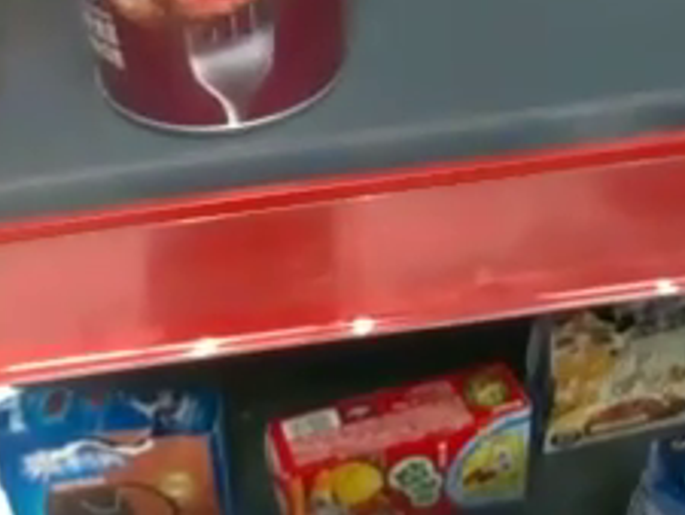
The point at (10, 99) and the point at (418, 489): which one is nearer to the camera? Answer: The point at (10, 99) is nearer the lens.
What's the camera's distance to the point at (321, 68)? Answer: I'd say 23.8 cm.
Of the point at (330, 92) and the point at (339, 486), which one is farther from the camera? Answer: Probably the point at (339, 486).
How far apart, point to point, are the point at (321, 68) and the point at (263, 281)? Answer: Straight line: 5.1 cm.
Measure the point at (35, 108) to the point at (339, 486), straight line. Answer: Around 33.5 cm, point to point.
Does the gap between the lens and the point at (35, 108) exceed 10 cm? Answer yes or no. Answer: yes
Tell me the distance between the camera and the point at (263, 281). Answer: 23.3 cm.
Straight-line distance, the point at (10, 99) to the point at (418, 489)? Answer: That's roughly 36.6 cm.
